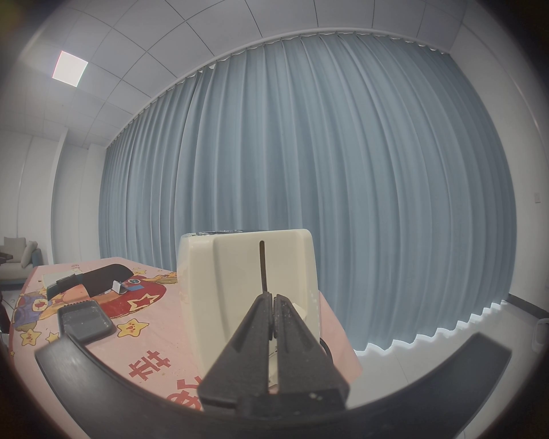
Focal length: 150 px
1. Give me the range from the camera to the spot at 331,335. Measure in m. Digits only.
0.236
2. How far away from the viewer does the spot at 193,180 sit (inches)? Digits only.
45.4
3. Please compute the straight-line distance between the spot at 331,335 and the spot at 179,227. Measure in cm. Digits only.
124.6
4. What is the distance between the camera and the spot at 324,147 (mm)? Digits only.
854
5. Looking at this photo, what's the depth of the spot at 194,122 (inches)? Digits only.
45.0
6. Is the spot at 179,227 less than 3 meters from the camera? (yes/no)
Yes.
